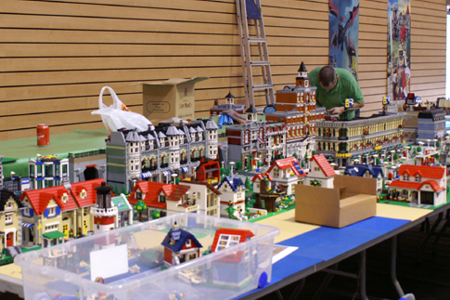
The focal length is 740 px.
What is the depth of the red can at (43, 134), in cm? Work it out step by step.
Opposite edges: (42, 123), (43, 146)
Actual size ≈ 12.3 cm
Size in the image = √((43 − 42)² + (146 − 123)²) = 23 px
Depth = focal length × actual size / size in the image = 740 × 12.3 / 23 = 395.7 cm
